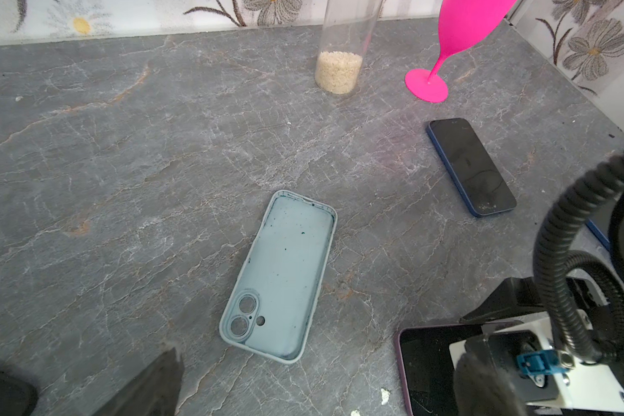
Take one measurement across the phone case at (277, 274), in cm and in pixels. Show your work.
True span ≈ 7.8 cm
Edges: (244, 262), (320, 289)
Span in pixels = √((320 − 244)² + (289 − 262)²) = 81 px
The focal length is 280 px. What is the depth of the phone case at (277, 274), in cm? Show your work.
Distance from the camera = focal length × true span ÷ span in pixels = 280 × 7.8 ÷ 81 = 27.0 cm
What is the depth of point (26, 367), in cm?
20.9
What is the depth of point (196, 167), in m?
0.32
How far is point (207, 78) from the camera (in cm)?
38.4
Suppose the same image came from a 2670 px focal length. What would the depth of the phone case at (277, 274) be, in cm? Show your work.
Distance from the camera = focal length × true span ÷ span in pixels = 2670 × 7.8 ÷ 81 = 257.1 cm
